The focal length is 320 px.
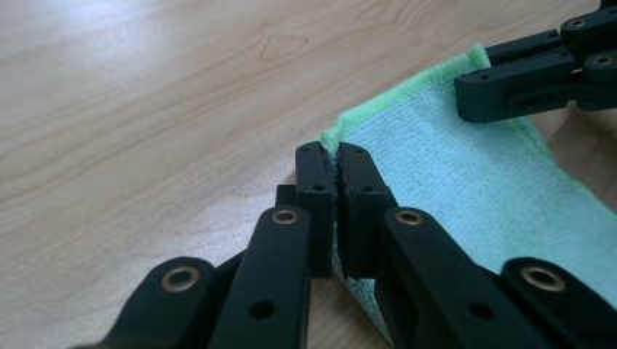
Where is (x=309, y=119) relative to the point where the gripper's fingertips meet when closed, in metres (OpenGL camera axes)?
(-0.004, 0.020, -0.035)

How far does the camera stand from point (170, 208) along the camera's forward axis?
0.111 meters

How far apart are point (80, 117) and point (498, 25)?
0.253 meters

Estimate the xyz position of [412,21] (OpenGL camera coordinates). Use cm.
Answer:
(6.5, 9.7, -19.7)

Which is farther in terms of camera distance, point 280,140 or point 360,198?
point 280,140

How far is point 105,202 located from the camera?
10.7cm

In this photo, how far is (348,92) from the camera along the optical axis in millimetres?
156

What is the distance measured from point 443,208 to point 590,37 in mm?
90

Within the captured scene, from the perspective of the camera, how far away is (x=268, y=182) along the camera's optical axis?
123 mm

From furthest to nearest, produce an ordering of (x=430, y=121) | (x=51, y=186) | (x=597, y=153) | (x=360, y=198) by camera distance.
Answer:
(x=597, y=153) > (x=430, y=121) > (x=51, y=186) > (x=360, y=198)

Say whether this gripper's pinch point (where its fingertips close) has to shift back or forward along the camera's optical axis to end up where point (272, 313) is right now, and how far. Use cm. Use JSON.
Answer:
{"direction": "back", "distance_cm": 5.7}

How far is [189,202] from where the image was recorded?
11.3 cm

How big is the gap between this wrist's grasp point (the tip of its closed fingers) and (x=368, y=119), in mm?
25

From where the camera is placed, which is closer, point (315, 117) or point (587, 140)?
point (315, 117)

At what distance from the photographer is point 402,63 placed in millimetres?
176

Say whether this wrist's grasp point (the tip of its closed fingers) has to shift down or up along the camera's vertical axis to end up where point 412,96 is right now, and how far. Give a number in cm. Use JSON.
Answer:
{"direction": "up", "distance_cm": 2.7}

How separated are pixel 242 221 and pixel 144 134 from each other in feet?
0.171

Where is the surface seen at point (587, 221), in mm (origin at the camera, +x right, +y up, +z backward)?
(115, -19, -129)

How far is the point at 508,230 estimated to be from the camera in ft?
0.397

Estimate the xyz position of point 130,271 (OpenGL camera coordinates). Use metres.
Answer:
(-0.056, -0.030, -0.099)

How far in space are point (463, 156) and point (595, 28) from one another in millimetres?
70

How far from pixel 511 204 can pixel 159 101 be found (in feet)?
0.495

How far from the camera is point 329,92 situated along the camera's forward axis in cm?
15.3

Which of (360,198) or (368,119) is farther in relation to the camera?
(368,119)

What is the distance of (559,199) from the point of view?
0.134m

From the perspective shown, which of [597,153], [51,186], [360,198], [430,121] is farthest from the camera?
[597,153]
